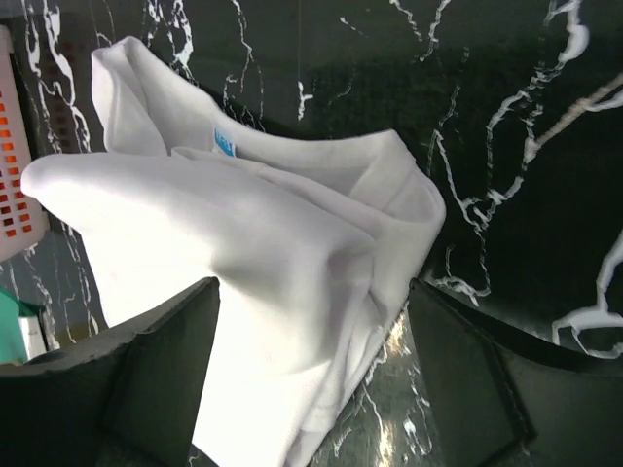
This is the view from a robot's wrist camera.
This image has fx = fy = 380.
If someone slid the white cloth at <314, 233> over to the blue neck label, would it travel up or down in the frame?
Up
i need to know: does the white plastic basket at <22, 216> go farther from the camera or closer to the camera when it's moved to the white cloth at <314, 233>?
Closer
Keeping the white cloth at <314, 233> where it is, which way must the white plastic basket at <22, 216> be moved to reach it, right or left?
Right
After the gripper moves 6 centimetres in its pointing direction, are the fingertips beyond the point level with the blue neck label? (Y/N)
N
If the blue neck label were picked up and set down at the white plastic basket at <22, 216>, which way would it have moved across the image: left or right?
Left
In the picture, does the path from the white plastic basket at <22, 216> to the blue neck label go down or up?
Up
